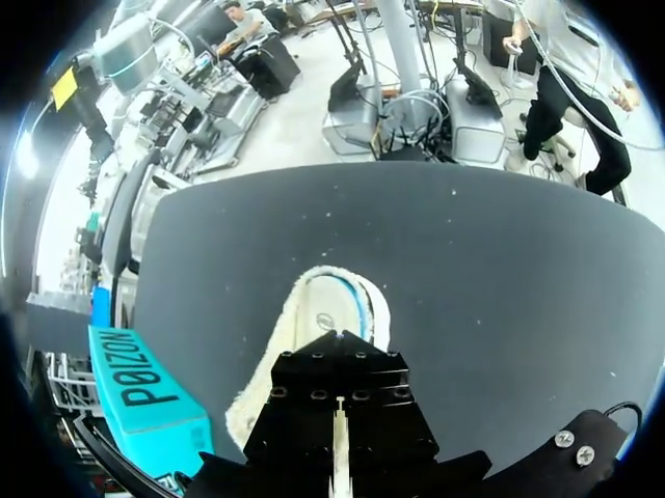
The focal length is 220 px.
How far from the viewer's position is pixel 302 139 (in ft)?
4.27

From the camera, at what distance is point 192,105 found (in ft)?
4.11

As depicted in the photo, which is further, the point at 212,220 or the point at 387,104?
the point at 387,104

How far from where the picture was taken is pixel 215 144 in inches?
64.25

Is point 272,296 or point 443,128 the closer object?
point 272,296

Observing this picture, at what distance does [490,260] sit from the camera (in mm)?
155

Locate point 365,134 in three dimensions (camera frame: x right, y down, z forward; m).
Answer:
(0.111, -0.521, 0.837)

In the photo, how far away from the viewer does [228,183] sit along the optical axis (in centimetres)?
30.9

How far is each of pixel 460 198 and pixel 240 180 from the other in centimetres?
29.6

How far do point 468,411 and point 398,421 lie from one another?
0.14 m

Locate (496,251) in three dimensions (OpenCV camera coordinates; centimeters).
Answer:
(13.5, -0.3, 15.5)

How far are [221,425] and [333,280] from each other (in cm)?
29.4

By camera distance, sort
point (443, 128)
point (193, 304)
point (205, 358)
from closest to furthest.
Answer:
point (205, 358), point (193, 304), point (443, 128)

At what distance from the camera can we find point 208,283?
0.27 m

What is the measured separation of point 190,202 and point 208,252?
0.15m

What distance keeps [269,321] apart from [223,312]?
0.258ft

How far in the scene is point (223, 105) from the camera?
130.0 centimetres

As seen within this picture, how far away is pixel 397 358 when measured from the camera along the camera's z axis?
0.272 feet

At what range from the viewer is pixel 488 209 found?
16.4 cm

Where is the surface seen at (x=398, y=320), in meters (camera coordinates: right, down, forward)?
(0.049, 0.054, 0.174)

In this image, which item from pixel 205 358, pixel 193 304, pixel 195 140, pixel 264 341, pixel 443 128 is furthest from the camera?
pixel 195 140

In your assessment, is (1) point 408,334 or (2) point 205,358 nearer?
(1) point 408,334

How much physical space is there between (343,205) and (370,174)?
0.144 feet
